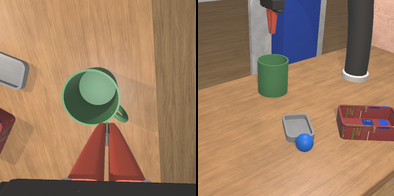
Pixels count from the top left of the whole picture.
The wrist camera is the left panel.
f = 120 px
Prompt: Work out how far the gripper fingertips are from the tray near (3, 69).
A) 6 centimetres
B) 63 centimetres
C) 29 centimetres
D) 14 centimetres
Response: C

